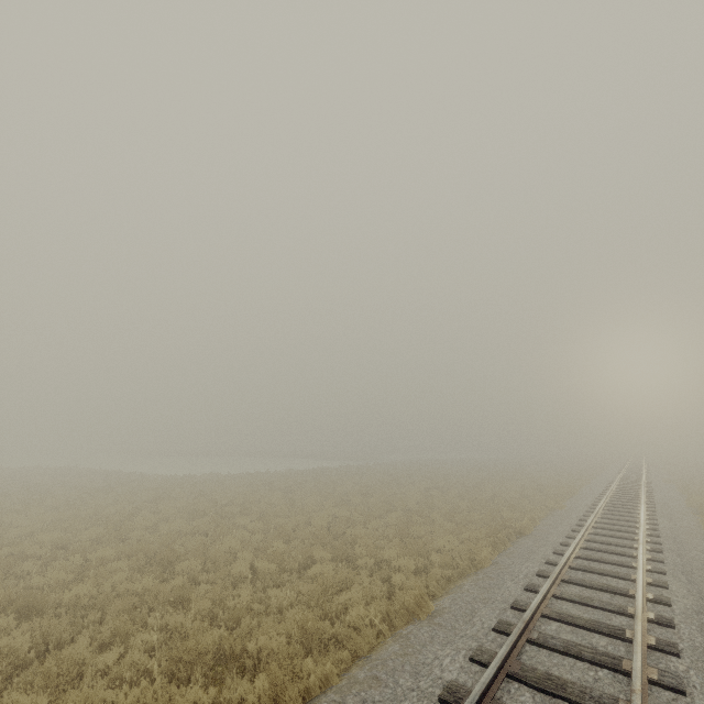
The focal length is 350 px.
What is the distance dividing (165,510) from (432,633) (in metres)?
13.6

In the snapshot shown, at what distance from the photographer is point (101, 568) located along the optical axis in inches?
356

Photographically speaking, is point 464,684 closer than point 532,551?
Yes

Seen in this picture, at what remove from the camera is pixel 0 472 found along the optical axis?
31797 mm

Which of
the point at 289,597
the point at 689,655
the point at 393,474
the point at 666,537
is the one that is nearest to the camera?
the point at 689,655

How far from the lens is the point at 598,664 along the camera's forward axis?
5227 millimetres

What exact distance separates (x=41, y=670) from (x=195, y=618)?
268 cm

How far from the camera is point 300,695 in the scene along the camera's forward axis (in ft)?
17.2

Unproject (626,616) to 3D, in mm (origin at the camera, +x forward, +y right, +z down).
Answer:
(6688, 5214, 5026)

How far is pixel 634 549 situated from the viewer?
423 inches

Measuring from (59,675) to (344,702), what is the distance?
4.48m

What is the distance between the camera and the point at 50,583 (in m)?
8.54

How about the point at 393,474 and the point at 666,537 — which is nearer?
the point at 666,537

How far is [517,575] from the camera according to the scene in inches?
347

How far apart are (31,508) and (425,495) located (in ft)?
65.3

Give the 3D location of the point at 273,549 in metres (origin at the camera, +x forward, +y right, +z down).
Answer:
(11.11, -2.48, 6.23)

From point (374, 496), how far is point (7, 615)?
56.3 ft

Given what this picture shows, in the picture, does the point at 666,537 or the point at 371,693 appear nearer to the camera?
the point at 371,693

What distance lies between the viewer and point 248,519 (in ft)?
48.2

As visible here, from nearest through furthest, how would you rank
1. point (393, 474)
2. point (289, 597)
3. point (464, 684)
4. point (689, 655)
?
point (464, 684)
point (689, 655)
point (289, 597)
point (393, 474)
